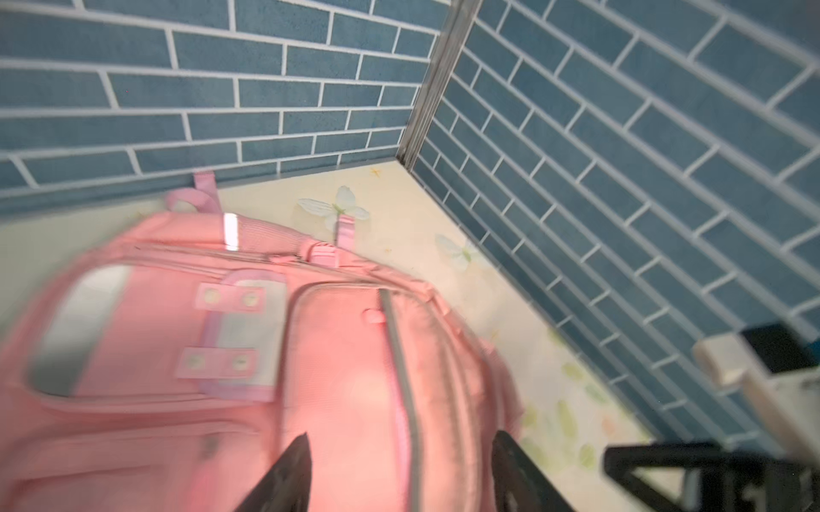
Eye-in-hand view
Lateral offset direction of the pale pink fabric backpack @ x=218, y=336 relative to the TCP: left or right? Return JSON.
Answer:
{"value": "left"}
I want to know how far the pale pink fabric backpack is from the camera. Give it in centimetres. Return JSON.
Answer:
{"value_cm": 25.1}
